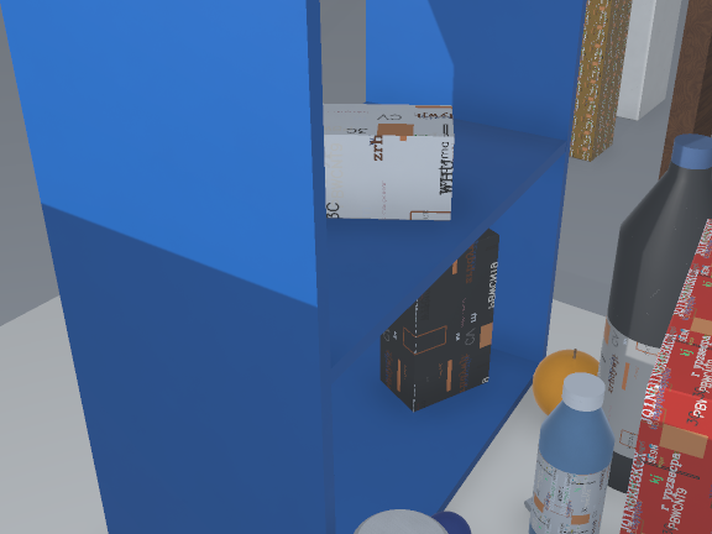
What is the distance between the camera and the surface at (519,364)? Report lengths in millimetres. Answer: 930 mm
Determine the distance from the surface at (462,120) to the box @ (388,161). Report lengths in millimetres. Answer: 222 mm
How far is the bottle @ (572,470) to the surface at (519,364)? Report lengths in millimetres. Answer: 262 mm
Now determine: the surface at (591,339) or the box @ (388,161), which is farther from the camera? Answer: the surface at (591,339)
